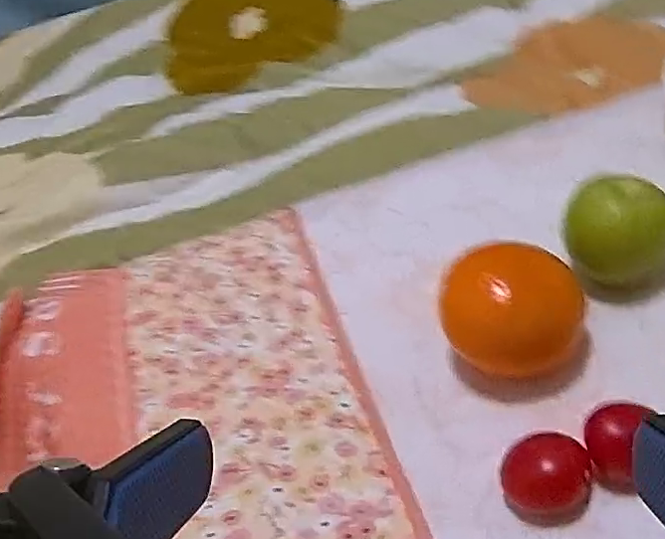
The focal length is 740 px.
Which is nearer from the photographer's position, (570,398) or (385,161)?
(570,398)

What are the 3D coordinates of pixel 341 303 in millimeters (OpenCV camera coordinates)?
(5, 17, 370)

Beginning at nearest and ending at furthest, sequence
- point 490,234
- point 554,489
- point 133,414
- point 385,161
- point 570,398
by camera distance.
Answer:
point 554,489, point 570,398, point 133,414, point 490,234, point 385,161

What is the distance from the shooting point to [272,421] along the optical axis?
1.068 ft

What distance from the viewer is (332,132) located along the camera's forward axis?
0.814 m

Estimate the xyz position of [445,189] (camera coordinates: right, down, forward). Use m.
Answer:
(0.064, -0.045, 0.416)

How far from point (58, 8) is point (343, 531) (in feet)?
4.697

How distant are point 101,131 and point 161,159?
14.5 cm

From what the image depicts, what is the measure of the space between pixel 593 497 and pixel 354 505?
0.093m

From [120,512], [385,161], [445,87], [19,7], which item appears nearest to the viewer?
[120,512]

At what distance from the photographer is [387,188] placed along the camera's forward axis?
430mm

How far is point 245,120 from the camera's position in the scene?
0.862m

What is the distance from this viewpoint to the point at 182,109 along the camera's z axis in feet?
3.020

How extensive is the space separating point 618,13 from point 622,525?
2.558ft

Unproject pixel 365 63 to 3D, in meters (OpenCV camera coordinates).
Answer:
(0.038, -0.254, 0.891)

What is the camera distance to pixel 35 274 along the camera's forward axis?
777 millimetres

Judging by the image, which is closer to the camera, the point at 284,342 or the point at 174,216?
the point at 284,342

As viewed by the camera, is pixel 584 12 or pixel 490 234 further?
pixel 584 12

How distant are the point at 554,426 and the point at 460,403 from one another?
42 millimetres

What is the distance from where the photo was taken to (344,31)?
918 millimetres

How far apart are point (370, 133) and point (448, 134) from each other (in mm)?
85

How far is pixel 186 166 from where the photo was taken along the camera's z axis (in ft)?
2.725

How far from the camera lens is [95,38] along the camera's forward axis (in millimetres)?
1086
